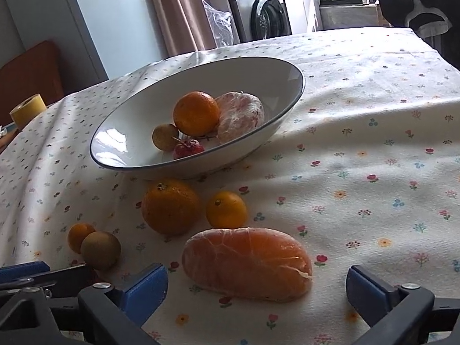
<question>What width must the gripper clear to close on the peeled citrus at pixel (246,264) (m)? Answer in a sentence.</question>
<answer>The span of the peeled citrus at pixel (246,264) from edge to edge is 0.038 meters.</answer>
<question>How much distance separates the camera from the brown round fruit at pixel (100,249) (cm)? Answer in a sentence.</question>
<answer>From where the picture was taken, the brown round fruit at pixel (100,249) is about 19.4 centimeters away.</answer>
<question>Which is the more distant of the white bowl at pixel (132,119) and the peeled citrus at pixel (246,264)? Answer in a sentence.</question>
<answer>Between the peeled citrus at pixel (246,264) and the white bowl at pixel (132,119), the one that lies farther from the camera is the white bowl.</answer>
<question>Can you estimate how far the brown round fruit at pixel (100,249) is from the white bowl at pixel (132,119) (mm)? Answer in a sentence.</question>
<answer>Going straight from the white bowl at pixel (132,119) to the brown round fruit at pixel (100,249) covers 185 millimeters.</answer>
